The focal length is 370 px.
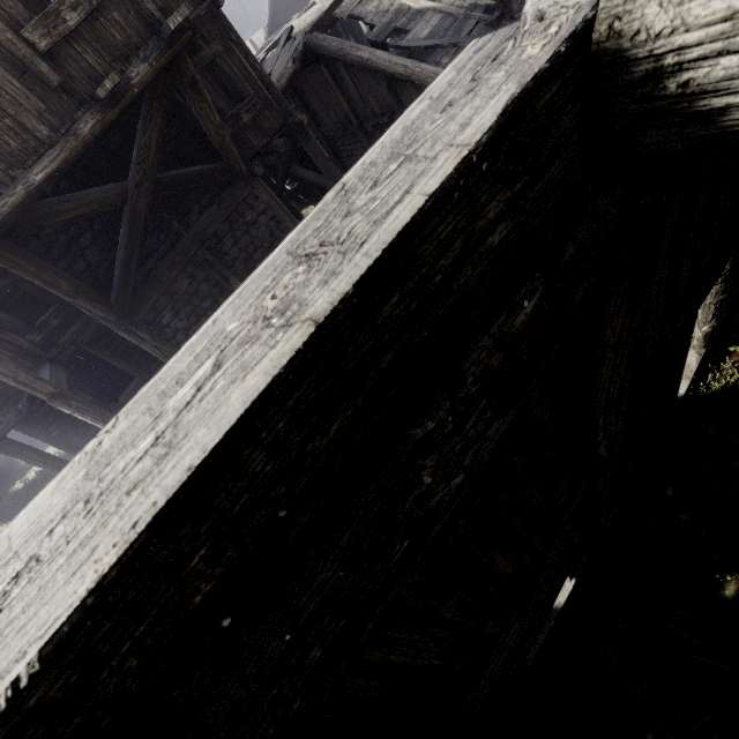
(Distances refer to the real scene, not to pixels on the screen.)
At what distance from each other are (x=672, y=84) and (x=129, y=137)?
1035 cm

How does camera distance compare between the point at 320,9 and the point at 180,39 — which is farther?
the point at 320,9

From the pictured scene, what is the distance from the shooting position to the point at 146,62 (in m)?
6.14

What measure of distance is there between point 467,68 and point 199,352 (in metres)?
0.97

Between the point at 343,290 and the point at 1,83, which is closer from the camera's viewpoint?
the point at 343,290

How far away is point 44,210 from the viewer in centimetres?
637

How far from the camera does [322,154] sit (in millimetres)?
10945

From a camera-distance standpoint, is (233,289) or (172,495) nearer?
(172,495)

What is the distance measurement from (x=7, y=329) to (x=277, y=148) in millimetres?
8539

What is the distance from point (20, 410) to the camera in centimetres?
1022

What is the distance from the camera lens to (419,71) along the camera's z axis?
11.1 m

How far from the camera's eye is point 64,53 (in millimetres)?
5645

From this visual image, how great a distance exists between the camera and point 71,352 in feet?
33.5

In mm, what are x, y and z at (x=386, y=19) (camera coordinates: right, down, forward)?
(550, -11522, 12148)

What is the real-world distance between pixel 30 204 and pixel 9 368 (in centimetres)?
408

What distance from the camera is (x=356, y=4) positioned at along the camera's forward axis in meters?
12.5

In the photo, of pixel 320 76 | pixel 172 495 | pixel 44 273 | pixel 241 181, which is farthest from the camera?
pixel 320 76

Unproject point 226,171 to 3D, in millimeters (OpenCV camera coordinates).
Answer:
(-3498, -4857, 9062)

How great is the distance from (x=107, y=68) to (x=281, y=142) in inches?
183

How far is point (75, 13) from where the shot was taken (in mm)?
5531

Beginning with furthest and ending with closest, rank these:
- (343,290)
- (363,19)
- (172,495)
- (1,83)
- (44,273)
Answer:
(363,19) > (44,273) > (1,83) > (343,290) > (172,495)

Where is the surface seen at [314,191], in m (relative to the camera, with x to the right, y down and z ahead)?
(-2.45, -7.98, 16.53)

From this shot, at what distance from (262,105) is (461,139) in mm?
11258
